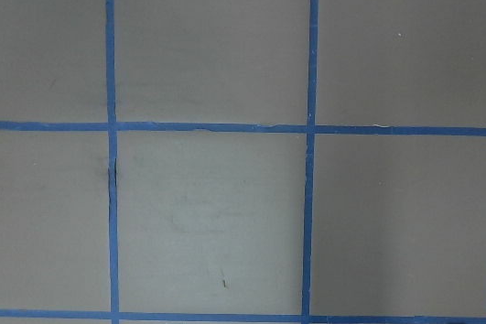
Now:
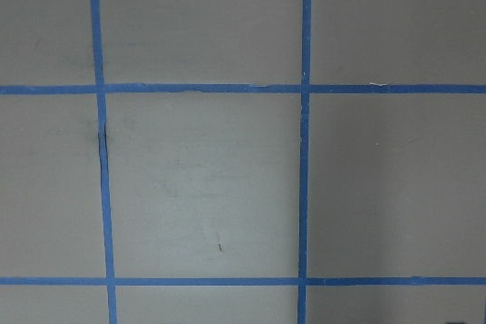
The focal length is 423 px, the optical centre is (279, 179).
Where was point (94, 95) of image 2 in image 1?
[106, 132]
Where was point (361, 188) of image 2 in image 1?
[364, 226]
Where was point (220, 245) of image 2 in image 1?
[224, 281]
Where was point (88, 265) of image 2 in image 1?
[93, 299]
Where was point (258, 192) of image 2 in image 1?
[263, 229]
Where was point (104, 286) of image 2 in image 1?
[108, 320]
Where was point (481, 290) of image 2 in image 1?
out of view
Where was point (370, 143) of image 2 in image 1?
[373, 182]
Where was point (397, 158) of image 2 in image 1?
[400, 198]
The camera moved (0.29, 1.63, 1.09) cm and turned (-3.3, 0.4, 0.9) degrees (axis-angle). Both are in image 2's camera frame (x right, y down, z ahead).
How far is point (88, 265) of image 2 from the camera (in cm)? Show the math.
In image 1: (93, 299)
Lens distortion: small
With the camera's turn undone = (93, 299) rotated by (3.3, -0.4, -0.9) degrees = (94, 276)
Disparity in y = 276 - 265 = 11 px
Pixels from centre = 276 - 179 = 97 px
Depth = (focal length * move down - pixels from centre * move ahead) / disparity = (423 * 1.63 - 97 * 1.09) / 11 = (689.49 - 105.73) / 11 = 583.76 / 11 = 53.1 cm
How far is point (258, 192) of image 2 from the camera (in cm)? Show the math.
In image 1: (263, 229)
Lens distortion: small
With the camera's turn undone = (263, 229) rotated by (3.3, -0.4, -0.9) degrees = (261, 205)
Disparity in y = 205 - 192 = 13 px
Pixels from centre = 205 - 179 = 26 px
Depth = (focal length * move down - pixels from centre * move ahead) / disparity = (423 * 1.63 - 26 * 1.09) / 13 = (689.49 - 28.34) / 13 = 661.15 / 13 = 50.9 cm
